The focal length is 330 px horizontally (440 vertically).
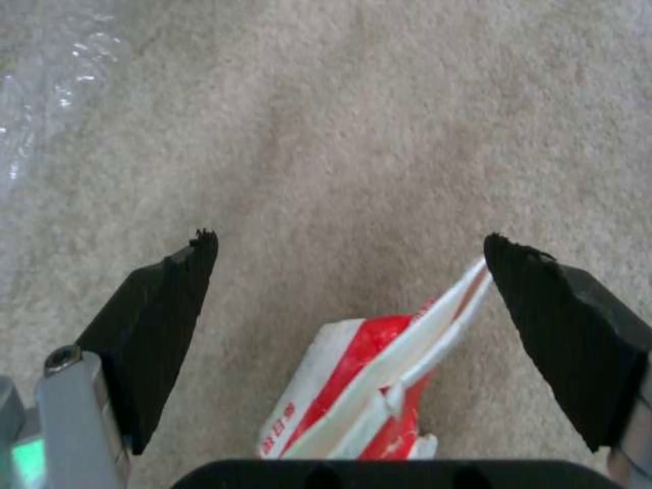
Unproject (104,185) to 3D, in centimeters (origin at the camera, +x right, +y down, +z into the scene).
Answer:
(-13.6, -2.9, 20.1)

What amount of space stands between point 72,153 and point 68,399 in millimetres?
192

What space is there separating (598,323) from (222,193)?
0.614ft

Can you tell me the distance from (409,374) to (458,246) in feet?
0.38

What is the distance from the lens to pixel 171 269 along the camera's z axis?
93 millimetres

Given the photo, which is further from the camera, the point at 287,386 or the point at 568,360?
the point at 287,386

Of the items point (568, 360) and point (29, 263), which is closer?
point (568, 360)

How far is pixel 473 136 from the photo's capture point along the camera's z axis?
0.759ft

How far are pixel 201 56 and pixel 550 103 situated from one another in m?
0.25

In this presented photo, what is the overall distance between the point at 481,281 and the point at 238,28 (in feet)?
0.67

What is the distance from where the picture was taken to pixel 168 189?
20.4cm

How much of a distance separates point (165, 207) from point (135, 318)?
14.0 cm

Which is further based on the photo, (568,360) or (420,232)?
(420,232)

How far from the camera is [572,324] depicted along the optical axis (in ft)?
0.28

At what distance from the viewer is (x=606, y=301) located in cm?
8.2

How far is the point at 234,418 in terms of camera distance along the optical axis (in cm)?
18.1

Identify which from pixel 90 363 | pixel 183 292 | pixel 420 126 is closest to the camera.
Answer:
pixel 90 363

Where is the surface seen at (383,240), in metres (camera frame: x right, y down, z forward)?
(0.036, -0.003, 0.210)

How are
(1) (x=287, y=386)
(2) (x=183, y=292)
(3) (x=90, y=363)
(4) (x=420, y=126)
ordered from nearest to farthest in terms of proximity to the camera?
(3) (x=90, y=363) < (2) (x=183, y=292) < (1) (x=287, y=386) < (4) (x=420, y=126)

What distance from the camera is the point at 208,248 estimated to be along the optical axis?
11.8 centimetres

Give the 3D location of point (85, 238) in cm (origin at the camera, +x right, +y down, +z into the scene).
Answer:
(-14.3, -0.4, 19.4)

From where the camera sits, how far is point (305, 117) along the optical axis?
0.732 ft

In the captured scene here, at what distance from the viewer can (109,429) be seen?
6.6 cm
